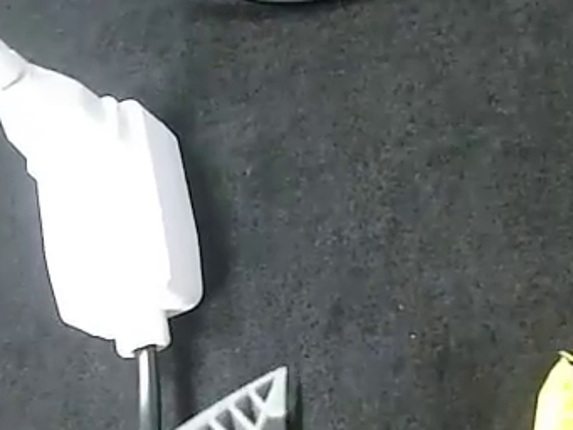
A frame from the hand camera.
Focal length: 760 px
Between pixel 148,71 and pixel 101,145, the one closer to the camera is pixel 101,145.
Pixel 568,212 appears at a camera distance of 5.9 in.
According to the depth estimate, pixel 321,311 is 6.4 in from the camera.
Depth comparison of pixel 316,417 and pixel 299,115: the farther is pixel 299,115.
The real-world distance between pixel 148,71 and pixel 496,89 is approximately 3.5 in.
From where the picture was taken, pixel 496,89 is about 6.5 in away.
